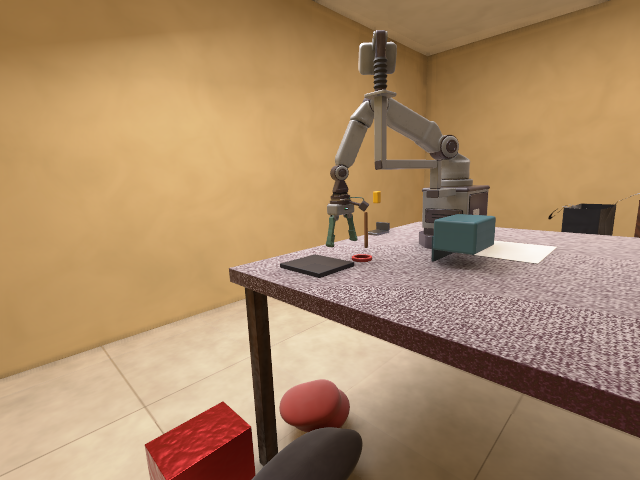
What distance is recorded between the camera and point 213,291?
253.9 centimetres

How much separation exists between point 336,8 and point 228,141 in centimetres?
177.2

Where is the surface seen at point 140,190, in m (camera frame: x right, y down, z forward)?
(-1.158, -0.319, 2.096)

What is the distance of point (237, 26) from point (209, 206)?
4.498 feet

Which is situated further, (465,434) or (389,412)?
(389,412)

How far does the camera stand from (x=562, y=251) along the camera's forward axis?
41.60 inches

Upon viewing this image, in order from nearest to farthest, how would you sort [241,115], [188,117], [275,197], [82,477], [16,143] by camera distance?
[82,477], [16,143], [188,117], [241,115], [275,197]

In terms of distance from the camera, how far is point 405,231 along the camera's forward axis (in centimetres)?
153.5

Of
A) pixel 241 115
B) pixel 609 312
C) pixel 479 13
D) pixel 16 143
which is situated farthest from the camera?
pixel 479 13

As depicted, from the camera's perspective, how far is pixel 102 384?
1641 millimetres

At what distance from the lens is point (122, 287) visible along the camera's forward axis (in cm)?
208.3

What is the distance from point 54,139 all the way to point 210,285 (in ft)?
4.308

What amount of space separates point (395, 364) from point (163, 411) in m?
1.130

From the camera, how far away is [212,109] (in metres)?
2.376

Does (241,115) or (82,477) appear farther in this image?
(241,115)

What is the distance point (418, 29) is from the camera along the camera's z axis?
3.590 meters

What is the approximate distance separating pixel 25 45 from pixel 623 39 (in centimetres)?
471.2

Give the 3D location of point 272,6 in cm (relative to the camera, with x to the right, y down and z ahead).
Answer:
(-38.6, -189.7, 263.8)

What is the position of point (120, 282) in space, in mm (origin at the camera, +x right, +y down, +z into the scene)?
(-1272, 271, 2071)

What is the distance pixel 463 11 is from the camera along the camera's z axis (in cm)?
322.5

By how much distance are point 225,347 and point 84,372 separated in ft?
2.407

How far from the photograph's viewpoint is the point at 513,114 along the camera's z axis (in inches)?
150.51

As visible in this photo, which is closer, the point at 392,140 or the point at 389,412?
the point at 389,412
